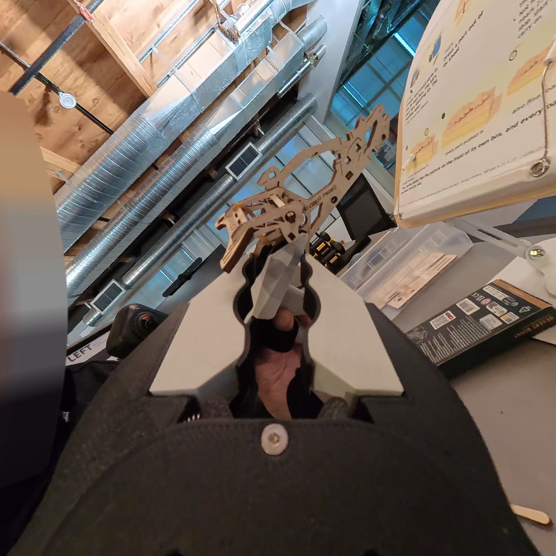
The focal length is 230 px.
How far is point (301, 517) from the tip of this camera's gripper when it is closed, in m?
0.13

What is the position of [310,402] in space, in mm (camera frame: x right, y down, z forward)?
(30, 114, 213)

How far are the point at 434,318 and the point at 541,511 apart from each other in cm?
22.7

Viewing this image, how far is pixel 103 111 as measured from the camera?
2.54 metres

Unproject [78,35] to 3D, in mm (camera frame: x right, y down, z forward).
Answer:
(-1660, -2022, 1945)

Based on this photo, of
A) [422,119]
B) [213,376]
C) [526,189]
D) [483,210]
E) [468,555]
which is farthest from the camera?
[422,119]

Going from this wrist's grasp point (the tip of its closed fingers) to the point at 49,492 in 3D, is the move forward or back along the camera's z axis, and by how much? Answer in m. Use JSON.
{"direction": "back", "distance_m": 0.108}

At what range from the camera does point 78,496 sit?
0.146 ft

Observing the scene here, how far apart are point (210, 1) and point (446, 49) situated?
3.42 m

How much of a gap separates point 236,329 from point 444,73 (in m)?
0.39

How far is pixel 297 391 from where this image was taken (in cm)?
21.6

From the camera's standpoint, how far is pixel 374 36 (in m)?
4.19

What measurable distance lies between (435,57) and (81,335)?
245.96 inches

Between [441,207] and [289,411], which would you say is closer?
[289,411]

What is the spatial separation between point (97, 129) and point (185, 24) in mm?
1487

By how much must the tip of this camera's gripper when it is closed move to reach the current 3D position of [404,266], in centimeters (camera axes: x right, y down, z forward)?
(26.3, -0.9, 33.1)

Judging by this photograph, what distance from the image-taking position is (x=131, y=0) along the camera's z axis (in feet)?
6.62

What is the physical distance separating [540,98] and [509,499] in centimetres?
30.2

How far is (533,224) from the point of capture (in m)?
0.40

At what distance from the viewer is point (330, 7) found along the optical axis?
114.62 inches

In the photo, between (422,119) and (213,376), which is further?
(422,119)

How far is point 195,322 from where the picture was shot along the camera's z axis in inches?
3.27

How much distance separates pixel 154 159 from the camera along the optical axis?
2.71 m

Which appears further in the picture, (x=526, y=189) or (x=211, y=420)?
(x=526, y=189)

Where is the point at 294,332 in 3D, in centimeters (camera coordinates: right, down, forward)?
(1.3, 4.3, 18.6)

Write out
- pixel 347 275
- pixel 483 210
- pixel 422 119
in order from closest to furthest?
pixel 483 210, pixel 422 119, pixel 347 275

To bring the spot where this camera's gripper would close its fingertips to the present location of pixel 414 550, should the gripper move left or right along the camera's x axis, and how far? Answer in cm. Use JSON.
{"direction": "right", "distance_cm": 2.1}
